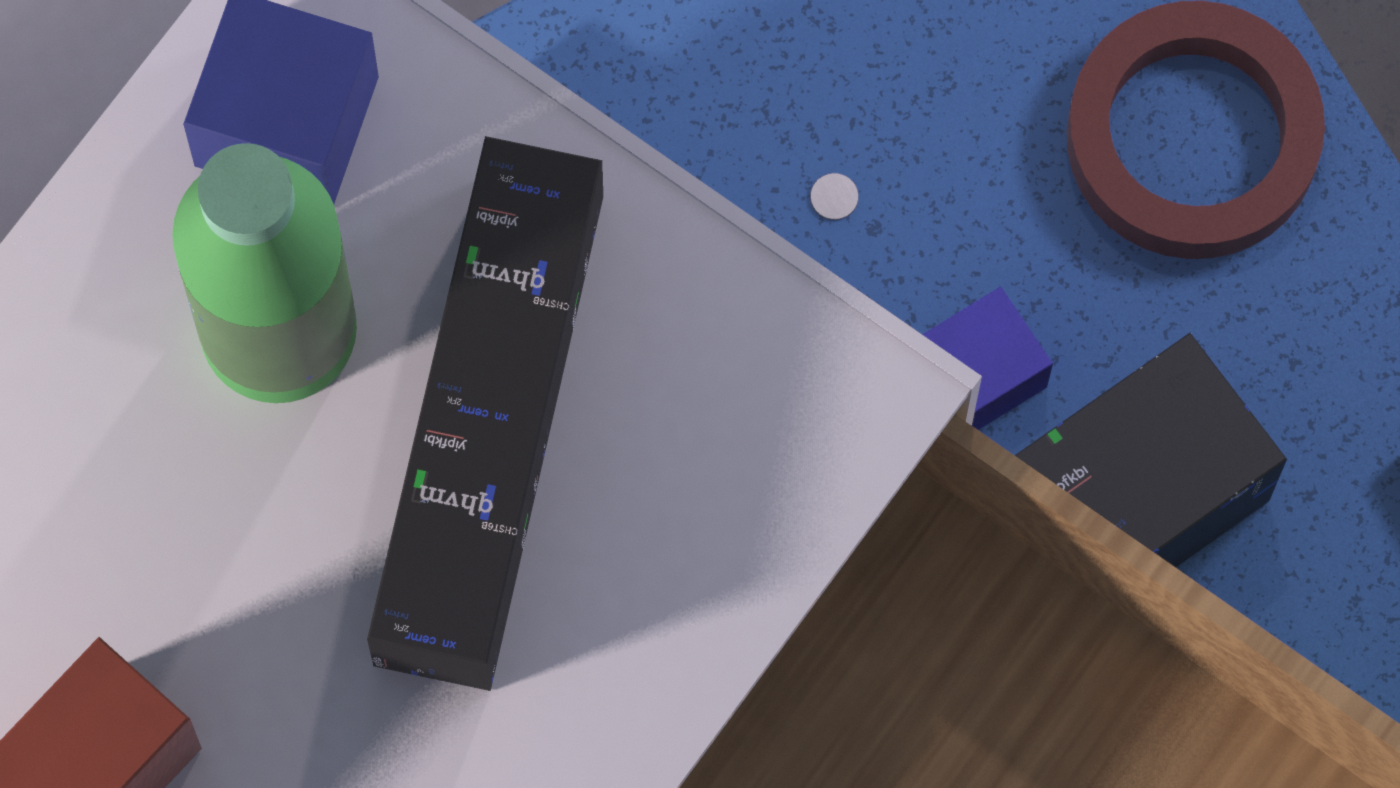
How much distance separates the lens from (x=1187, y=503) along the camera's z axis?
241.3cm

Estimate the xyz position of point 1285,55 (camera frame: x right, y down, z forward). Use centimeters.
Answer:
(25.3, -14.6, 251.7)

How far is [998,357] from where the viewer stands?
2.465 metres

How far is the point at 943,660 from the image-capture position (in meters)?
2.075

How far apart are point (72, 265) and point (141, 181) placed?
0.038m

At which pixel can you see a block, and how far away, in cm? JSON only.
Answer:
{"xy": [995, 354], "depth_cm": 246.5}

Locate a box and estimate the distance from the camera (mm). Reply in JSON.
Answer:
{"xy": [486, 414], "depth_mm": 1956}

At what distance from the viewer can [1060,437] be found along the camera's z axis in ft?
7.941

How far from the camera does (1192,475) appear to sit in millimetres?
2417

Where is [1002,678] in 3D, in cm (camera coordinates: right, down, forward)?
(10.8, 10.1, 207.3)

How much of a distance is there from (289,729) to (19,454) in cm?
13.4

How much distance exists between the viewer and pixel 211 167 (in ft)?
6.073

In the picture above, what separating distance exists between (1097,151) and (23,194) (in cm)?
60.0

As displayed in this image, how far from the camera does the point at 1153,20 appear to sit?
2.521 metres

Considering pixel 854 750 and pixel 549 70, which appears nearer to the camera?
pixel 854 750

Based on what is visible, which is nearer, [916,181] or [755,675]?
[755,675]

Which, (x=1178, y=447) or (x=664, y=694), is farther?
(x=1178, y=447)

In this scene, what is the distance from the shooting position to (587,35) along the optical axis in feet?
8.342

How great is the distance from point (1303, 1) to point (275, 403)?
1614 millimetres
